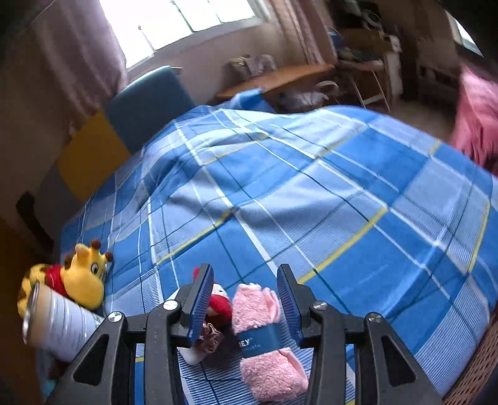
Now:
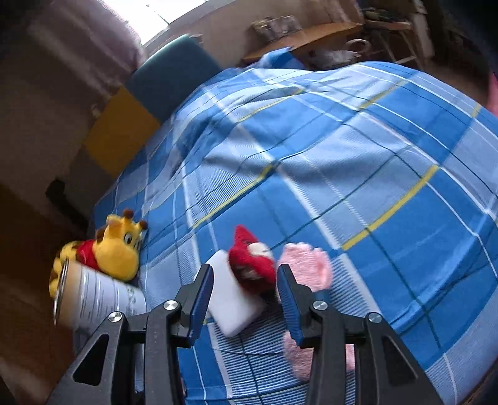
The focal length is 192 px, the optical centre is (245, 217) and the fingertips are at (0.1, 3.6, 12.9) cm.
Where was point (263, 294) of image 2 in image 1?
[220, 328]
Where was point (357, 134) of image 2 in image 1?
[311, 182]
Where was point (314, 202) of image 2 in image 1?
[267, 246]
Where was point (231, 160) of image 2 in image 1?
[193, 202]
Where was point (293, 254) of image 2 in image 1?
[245, 293]
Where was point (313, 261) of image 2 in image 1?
[263, 299]
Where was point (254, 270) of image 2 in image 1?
[211, 307]
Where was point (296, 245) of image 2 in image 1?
[247, 285]
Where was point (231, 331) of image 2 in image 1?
[193, 359]
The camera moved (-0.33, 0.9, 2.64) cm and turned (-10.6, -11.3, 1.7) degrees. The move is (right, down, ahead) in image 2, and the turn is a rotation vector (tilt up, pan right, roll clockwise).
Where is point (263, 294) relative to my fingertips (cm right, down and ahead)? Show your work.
Same point in image 1: (220, 328)
Lens distortion: too large to triangulate
Depth ≈ 18.8 cm
Right of the camera ≈ 1.9 cm
Down from the camera ≈ 8.0 cm
Offset = (right, down, depth) - fingertips = (1.9, 8.0, 18.8) - (0.1, 3.6, 12.9) = (1.8, 4.4, 5.9) cm
Is that point where the fingertips would close? no
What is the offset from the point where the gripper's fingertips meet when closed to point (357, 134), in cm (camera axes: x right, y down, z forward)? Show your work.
Same point in image 1: (311, 182)
Lens distortion: too large to triangulate
Depth ≈ 21.5 cm
Right of the camera ≈ 15.7 cm
Down from the camera ≈ -11.6 cm
Offset = (right, down, depth) - fingertips = (15.7, -11.6, 21.5) - (0.1, 3.6, 12.9) = (15.6, -15.2, 8.6) cm
Is that point where the fingertips would close? no
